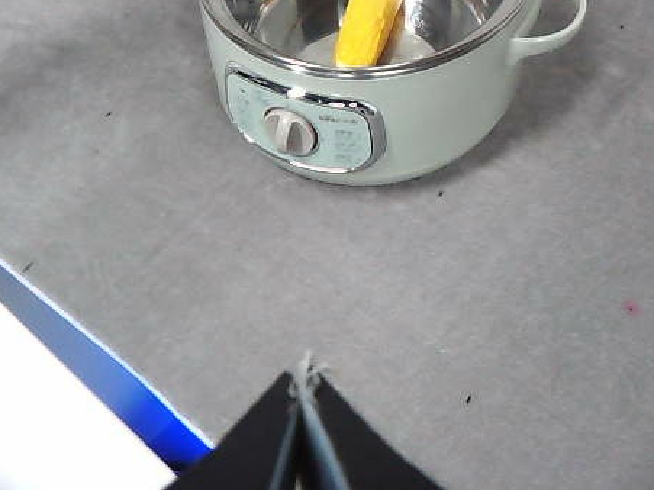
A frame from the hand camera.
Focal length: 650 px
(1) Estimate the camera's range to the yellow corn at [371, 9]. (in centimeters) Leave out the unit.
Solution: 49.8
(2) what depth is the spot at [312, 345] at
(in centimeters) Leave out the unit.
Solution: 45.6
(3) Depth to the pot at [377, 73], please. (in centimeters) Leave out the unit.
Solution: 39.2
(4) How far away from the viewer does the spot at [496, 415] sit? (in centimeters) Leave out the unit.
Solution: 42.6
